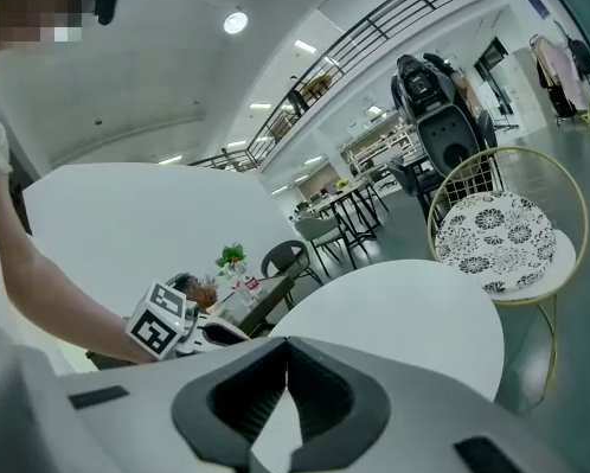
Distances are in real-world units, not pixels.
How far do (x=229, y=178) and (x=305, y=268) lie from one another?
2546 millimetres

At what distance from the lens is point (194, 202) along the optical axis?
2.674m

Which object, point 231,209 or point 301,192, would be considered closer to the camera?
point 231,209

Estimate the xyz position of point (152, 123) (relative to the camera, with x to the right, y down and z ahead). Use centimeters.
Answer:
(-407.8, -335.0, 392.9)

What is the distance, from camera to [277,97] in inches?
180.63

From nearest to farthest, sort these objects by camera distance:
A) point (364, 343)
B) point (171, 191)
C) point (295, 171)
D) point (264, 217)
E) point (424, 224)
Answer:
point (364, 343)
point (424, 224)
point (171, 191)
point (264, 217)
point (295, 171)

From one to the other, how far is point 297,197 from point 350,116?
2669 mm

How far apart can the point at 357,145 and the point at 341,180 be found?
2.583 metres

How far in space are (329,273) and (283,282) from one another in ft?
4.847

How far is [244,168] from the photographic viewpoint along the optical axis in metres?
5.386

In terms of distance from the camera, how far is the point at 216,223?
278.2cm

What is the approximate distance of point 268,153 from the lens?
5025mm

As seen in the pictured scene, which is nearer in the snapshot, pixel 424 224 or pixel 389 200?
pixel 424 224

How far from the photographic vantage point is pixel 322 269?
97.34 inches

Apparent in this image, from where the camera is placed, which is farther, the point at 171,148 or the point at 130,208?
the point at 171,148

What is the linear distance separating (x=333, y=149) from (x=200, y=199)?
3196 mm

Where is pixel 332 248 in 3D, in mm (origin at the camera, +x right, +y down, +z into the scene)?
(637, 198, 3013)

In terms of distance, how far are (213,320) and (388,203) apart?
3.785 m

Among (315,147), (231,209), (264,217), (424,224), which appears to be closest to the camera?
(424,224)

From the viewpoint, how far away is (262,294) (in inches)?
34.61

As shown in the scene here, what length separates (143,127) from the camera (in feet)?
12.552

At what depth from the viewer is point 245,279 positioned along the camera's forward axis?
3.024 feet

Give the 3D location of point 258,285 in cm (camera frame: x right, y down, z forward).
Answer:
(-20.5, 27.4, 97.8)
